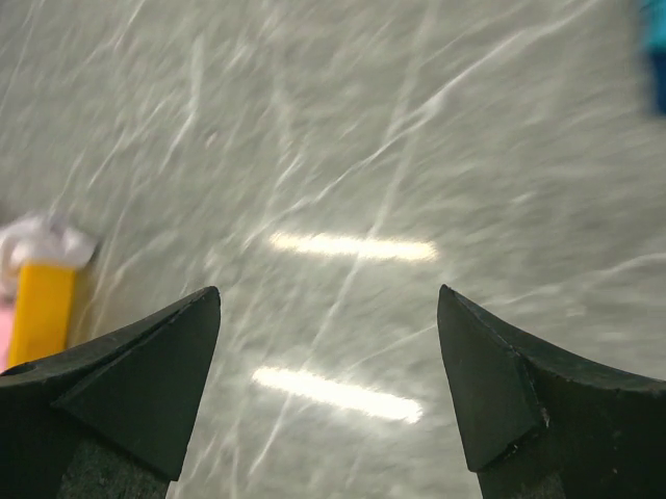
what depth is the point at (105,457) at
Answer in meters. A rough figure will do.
I'd estimate 0.08 meters.
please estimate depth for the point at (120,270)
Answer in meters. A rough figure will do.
0.46 meters.
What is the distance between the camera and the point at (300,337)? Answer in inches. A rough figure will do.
It's about 14 inches away.
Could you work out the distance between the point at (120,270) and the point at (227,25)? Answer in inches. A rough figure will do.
Just about 12 inches.
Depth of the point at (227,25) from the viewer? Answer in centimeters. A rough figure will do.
The point at (227,25) sits about 44 centimeters away.
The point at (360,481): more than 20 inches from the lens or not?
no
